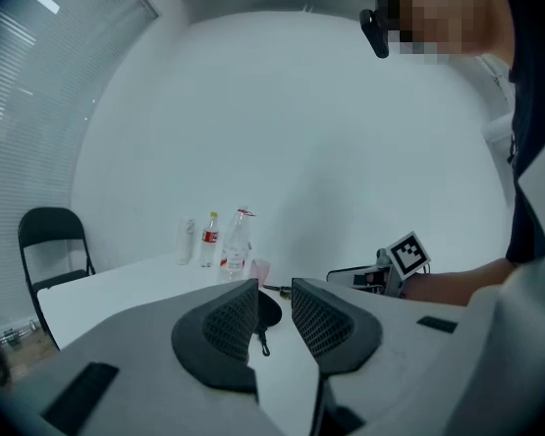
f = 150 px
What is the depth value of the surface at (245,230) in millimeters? Approx. 561 mm
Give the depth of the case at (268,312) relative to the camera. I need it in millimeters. Approx. 397 mm
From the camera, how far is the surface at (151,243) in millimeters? Approx. 679 mm
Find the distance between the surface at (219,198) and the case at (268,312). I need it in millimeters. Approx. 481 mm
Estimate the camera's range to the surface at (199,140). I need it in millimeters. Approx. 630 mm
